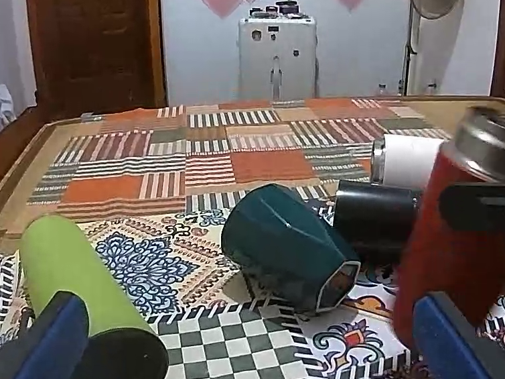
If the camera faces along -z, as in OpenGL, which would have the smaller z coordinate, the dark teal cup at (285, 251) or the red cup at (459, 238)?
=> The dark teal cup
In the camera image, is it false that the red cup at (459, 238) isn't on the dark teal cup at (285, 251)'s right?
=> Yes
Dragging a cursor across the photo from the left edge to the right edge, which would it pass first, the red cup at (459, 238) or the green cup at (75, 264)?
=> The green cup
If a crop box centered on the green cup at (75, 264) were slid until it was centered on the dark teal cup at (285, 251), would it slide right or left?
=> Right
